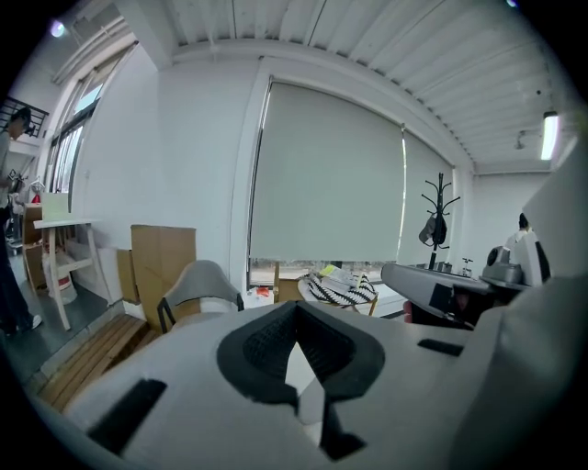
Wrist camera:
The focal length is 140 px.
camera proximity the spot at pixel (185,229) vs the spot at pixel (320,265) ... spot at pixel (185,229)
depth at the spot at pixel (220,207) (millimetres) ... 890
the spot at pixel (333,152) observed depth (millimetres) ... 1173
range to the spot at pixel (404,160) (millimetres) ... 1340
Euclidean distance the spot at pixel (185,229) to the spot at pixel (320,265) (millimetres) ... 1214
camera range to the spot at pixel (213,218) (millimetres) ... 891
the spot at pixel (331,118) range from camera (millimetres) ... 1118
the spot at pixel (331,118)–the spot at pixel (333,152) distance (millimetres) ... 389
